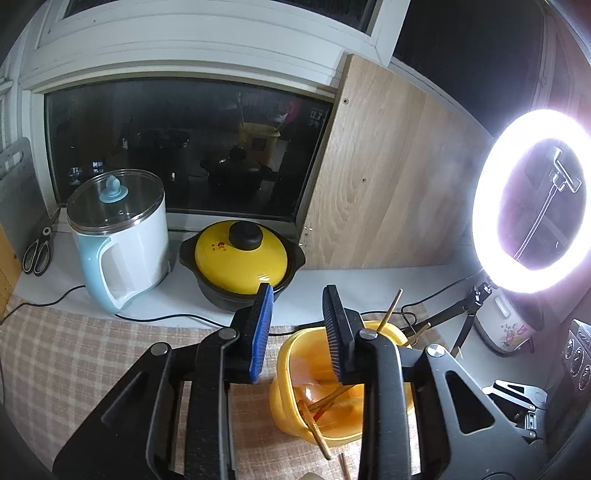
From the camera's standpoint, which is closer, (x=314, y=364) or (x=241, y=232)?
(x=314, y=364)

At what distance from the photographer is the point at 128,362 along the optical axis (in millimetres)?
207

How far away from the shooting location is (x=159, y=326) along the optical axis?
269 millimetres

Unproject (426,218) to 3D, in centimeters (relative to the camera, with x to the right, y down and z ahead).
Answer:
(31.1, -3.7, 48.0)

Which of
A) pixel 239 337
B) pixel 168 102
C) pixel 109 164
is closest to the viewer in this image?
pixel 239 337

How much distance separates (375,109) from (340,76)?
0.256 ft

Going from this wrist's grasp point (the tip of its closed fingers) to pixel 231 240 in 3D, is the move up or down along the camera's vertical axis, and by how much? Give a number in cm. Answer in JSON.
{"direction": "up", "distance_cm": 2.6}

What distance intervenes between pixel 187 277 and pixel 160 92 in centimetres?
33.2

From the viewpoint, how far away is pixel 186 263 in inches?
11.49

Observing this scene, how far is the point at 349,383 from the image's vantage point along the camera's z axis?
66mm

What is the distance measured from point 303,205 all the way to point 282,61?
0.865 feet

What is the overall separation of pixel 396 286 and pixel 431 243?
0.17m

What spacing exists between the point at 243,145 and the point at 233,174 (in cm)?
6.3

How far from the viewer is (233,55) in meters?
0.24

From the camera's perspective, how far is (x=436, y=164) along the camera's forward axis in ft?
1.32

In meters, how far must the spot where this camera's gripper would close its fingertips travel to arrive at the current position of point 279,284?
0.20

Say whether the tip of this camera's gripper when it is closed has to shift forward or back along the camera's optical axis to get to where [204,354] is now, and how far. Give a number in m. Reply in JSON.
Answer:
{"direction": "back", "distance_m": 0.067}

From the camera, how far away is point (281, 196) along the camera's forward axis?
1.613ft

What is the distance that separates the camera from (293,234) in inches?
19.75

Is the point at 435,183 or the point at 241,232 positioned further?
the point at 435,183

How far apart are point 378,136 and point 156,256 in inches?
15.85

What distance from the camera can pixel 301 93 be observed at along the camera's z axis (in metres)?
0.34

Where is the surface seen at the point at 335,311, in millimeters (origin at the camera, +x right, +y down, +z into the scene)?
(17, 34, 93)

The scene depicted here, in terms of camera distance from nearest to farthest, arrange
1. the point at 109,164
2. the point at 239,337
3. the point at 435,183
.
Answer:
the point at 239,337, the point at 109,164, the point at 435,183

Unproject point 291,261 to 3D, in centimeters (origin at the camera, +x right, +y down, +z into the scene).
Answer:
(-0.8, 4.4, 36.0)

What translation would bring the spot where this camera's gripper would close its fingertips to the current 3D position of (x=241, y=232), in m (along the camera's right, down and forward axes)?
(-0.076, -0.037, 0.179)

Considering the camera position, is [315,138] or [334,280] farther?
[334,280]
